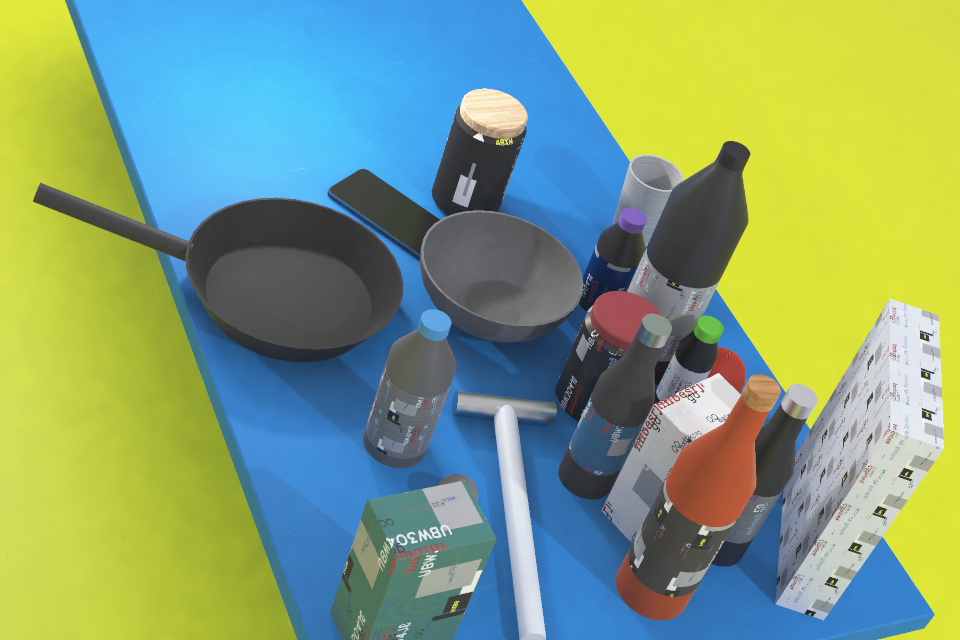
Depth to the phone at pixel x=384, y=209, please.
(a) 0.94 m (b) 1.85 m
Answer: b
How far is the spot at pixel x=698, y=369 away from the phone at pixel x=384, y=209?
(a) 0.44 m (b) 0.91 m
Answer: a
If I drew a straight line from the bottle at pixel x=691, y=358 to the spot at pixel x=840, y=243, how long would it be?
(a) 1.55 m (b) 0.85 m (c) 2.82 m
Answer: a
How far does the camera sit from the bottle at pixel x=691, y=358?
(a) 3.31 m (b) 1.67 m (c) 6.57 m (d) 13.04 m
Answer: b
